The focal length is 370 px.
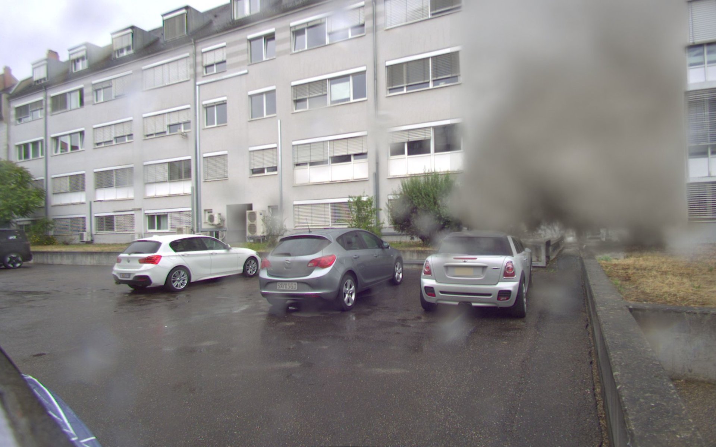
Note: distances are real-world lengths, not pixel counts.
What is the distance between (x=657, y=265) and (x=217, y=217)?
19418mm

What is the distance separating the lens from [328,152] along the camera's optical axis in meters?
18.7

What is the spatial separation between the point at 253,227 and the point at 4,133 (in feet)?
89.5

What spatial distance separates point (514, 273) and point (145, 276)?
8.24 meters

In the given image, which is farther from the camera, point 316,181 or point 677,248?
point 316,181

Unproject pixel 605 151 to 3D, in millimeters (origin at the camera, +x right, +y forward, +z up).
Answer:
(9330, 13748, 2556)

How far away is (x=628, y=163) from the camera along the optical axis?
13.4 m

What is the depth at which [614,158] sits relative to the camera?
13633mm

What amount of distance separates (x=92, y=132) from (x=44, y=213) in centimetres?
820

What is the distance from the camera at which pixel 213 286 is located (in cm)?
1043

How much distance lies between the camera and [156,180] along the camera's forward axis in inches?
938

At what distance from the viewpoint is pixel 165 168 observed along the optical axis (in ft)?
77.1

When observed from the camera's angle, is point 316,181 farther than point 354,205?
Yes

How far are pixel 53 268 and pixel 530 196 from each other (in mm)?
21494

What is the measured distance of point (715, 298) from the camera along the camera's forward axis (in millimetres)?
3802

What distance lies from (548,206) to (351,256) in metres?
10.9

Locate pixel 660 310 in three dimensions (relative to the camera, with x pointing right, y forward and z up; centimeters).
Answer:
(1078, 1303, -301)

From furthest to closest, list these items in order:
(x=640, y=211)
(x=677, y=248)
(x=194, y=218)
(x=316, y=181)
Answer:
(x=194, y=218), (x=316, y=181), (x=640, y=211), (x=677, y=248)

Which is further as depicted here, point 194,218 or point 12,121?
point 12,121

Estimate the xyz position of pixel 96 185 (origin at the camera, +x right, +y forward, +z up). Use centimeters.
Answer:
(-1828, 2659, 256)

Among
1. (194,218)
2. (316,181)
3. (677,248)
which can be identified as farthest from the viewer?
(194,218)

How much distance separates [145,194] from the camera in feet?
80.0

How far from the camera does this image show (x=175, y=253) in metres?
9.54
